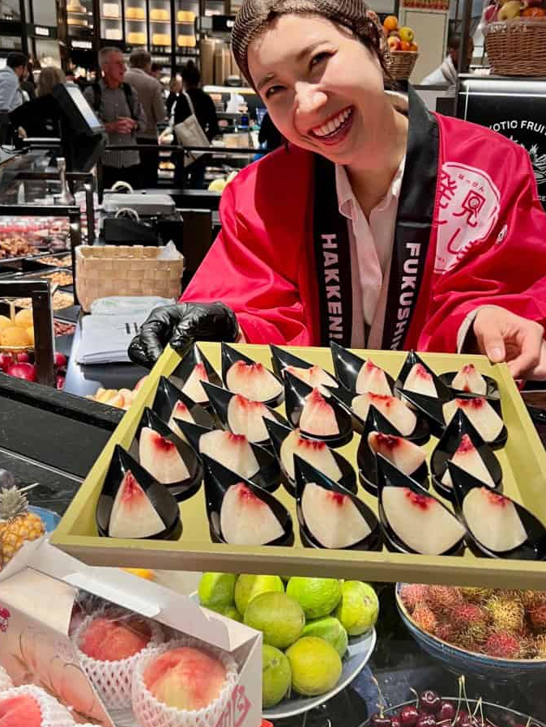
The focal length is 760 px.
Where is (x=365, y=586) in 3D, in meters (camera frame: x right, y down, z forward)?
(0.13, 0.31, 1.05)

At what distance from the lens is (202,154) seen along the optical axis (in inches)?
371

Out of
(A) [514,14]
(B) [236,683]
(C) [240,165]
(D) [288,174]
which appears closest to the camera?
(B) [236,683]

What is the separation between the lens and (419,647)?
100cm

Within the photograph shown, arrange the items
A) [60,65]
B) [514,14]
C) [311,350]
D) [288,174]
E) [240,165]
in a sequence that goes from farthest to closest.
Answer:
[60,65], [240,165], [514,14], [288,174], [311,350]

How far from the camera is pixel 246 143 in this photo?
38.0ft

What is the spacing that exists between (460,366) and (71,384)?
161cm

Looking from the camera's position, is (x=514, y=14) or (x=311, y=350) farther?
(x=514, y=14)

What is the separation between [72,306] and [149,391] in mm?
2501

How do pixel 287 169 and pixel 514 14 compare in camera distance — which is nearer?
pixel 287 169

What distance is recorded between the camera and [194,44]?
1706 cm

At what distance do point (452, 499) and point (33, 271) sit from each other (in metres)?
3.32

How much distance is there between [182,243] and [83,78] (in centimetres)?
1365

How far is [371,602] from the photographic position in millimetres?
1038

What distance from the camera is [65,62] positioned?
52.5 ft

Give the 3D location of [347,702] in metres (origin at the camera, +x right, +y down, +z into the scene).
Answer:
(0.09, 0.42, 0.96)

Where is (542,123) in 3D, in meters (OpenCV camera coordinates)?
(1.22, -1.09, 3.38)

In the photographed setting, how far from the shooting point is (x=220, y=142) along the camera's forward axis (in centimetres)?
1193

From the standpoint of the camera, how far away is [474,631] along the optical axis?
1015mm

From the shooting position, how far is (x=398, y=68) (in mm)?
4265

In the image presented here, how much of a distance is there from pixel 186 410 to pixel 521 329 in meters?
0.70

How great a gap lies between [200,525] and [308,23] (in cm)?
110

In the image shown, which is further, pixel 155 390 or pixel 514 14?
pixel 514 14
